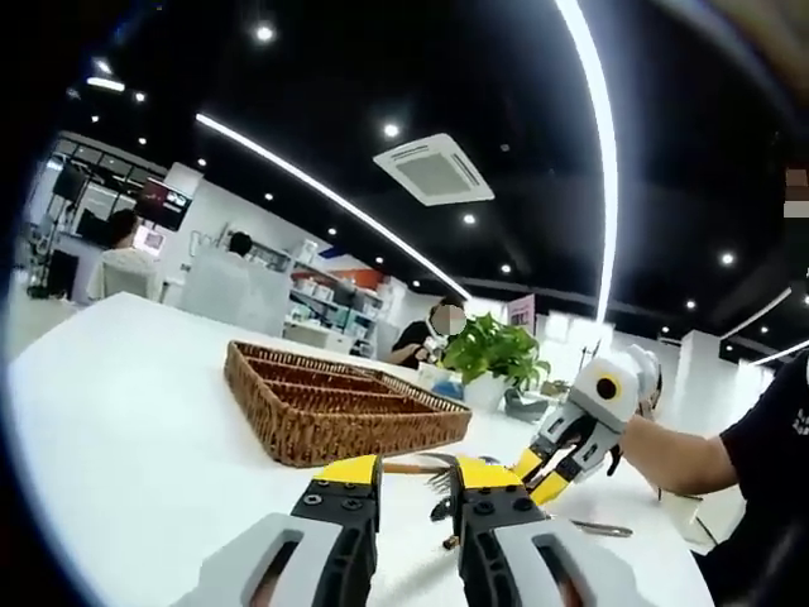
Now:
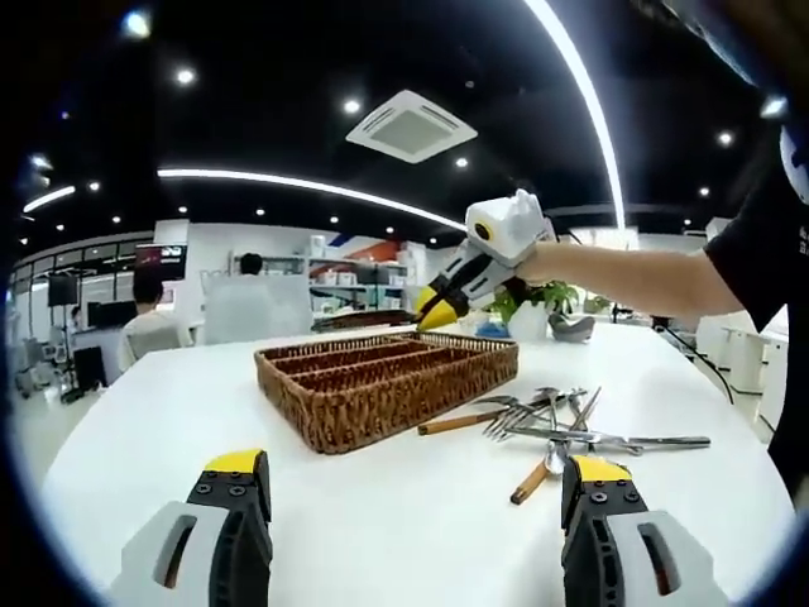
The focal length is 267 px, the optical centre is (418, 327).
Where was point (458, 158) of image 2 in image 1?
[467, 214]
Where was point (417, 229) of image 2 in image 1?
[405, 268]
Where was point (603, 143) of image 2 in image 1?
[608, 240]
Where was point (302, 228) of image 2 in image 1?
[300, 228]
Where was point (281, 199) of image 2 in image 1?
[291, 192]
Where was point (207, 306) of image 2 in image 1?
[191, 270]
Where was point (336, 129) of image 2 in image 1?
[368, 147]
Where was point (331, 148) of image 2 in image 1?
[356, 163]
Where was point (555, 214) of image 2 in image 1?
[541, 293]
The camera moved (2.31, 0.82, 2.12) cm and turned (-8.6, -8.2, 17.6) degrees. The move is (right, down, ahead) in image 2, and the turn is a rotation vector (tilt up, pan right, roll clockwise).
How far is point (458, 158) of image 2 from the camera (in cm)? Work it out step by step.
Same point in image 1: (467, 214)
Lens distortion: too large to triangulate
Estimated depth ≈ 272.0 cm
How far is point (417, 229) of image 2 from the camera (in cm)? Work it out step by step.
Same point in image 1: (405, 268)
Lens distortion: small
Corrected for the turn = (405, 268) rotated by (8.6, 8.2, -17.6) degrees = (419, 226)
Disparity in y = 226 − 229 = -3 px, too small to triangulate
Estimated depth ≈ 517.2 cm
